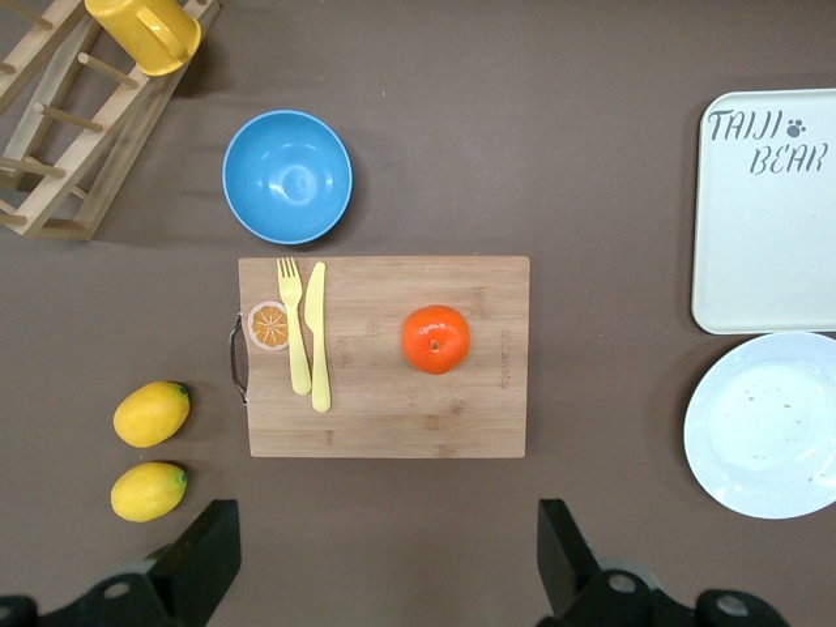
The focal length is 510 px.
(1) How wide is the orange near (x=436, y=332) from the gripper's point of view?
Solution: roughly 6.9 cm
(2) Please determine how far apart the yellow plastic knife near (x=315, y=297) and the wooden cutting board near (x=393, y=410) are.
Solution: roughly 16.0 cm
